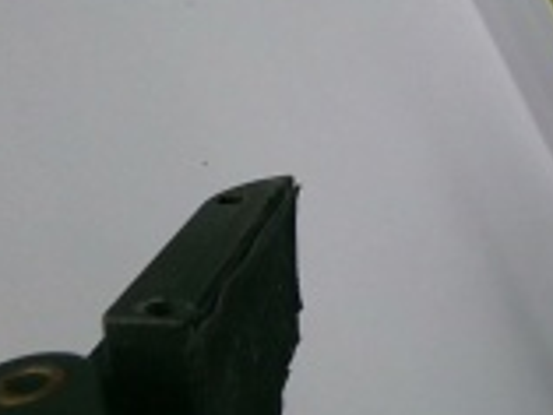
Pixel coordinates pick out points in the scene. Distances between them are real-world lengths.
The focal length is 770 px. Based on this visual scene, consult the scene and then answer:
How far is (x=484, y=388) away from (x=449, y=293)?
0.024 m

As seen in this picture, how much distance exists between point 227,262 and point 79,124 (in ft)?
0.521

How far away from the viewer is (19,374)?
0.251 feet

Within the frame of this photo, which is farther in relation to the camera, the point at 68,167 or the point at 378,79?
the point at 68,167

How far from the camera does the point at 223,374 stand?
0.250 ft

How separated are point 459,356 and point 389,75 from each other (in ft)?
0.252

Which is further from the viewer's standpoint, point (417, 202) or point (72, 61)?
point (72, 61)

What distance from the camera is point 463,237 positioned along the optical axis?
184 mm

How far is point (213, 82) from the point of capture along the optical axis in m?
0.220

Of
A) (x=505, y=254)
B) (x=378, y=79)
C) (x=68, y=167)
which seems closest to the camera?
(x=505, y=254)

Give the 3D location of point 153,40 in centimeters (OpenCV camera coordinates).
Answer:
(-3.4, -4.8, 23.1)

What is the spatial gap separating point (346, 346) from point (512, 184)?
56 millimetres

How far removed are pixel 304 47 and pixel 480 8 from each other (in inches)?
1.97

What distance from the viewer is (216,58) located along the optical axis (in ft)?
0.730

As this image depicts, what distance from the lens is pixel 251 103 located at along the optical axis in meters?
0.214

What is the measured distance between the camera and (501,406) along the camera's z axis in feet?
0.554

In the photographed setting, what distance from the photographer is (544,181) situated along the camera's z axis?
0.181 metres

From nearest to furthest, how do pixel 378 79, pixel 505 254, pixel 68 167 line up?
1. pixel 505 254
2. pixel 378 79
3. pixel 68 167

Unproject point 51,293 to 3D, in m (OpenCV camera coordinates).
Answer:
(-0.056, 0.022, 0.216)

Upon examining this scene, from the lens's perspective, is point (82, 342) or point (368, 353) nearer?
point (368, 353)

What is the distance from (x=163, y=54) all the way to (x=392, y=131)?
7.2 centimetres

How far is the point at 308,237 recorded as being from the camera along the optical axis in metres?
0.197

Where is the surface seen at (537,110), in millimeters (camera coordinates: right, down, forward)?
(66, -25, 187)
